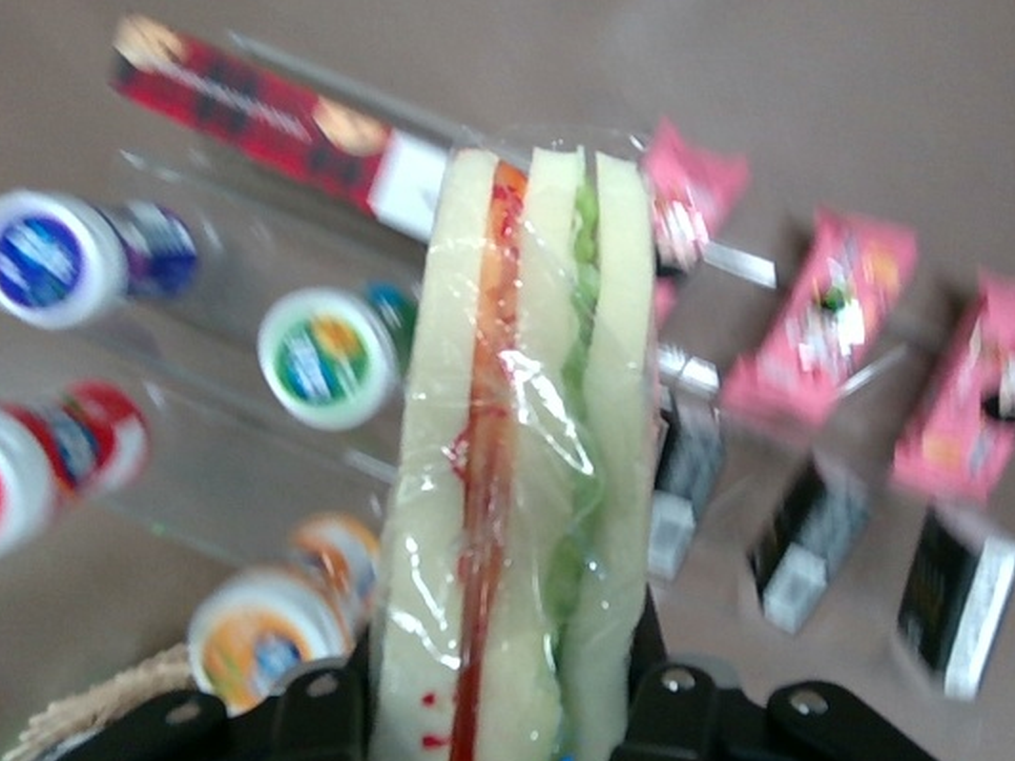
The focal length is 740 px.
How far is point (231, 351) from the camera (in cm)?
48.0
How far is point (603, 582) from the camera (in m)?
0.13
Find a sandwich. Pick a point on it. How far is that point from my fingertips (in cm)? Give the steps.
Where the fingertips would meet: pixel (525, 614), depth ≈ 15.5 cm
Sandwich: pixel (514, 580), depth ≈ 13.0 cm
Ahead = object depth − fingertip depth = 13.0 − 15.5 = -2.5 cm
Right of the fingertips ≈ 0.0 cm
Down from the fingertips ≈ -1.5 cm
Total distance = √(ahead² + right² + down²) = √((-2.5)² + 0.0² + (-1.5)²) = 2.9 cm
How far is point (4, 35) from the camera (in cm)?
47.0
